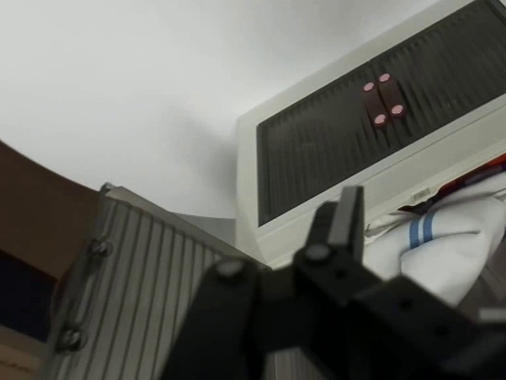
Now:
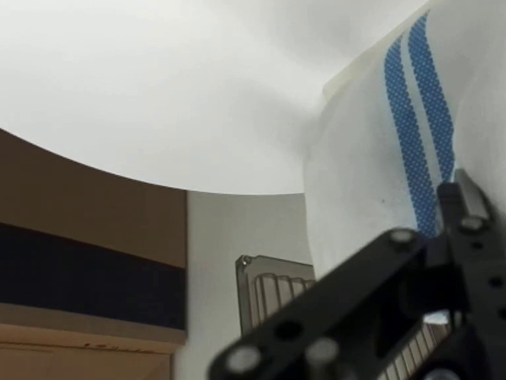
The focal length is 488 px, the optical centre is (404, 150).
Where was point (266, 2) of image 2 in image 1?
[196, 37]
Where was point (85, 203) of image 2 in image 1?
[5, 210]
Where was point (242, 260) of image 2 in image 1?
[106, 185]
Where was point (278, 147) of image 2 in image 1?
[191, 166]
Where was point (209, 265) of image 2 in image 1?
hidden
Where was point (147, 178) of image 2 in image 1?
[65, 172]
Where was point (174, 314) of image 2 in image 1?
hidden
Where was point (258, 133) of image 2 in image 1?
[174, 148]
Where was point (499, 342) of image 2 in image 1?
on the gripper
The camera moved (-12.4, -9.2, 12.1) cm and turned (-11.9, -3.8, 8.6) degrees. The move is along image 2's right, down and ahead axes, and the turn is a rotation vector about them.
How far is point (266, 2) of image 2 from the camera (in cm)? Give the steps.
Match in image 1: (196, 37)
Lens distortion: small
With the camera's turn undone = (196, 37) rotated by (11.9, 3.8, -8.6) degrees = (198, -39)
Parallax in x = 198 - 266 = -68 px
Pixels from centre = 198 - 404 = -206 px
Depth = (focal length * move right - pixels from centre * move ahead) / parallax = (488 * (-12.4) - (-206) * 12.1) / (-68) = (-6051.2 - (-2492.6)) / (-68) = -3558.6 / (-68) = 52.3 cm
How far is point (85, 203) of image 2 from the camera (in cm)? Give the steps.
Match in image 1: (5, 210)
Lens distortion: small
With the camera's turn undone = (5, 210) rotated by (11.9, 3.8, -8.6) degrees = (67, 161)
Parallax in y = 161 - 203 = -42 px
Pixels from centre = 161 - 150 = 11 px
Depth = (focal length * move down - pixels from centre * move ahead) / parallax = (488 * (-9.2) - 11 * 12.1) / (-42) = (-4489.6 - 133.1) / (-42) = -4622.7 / (-42) = 110.1 cm
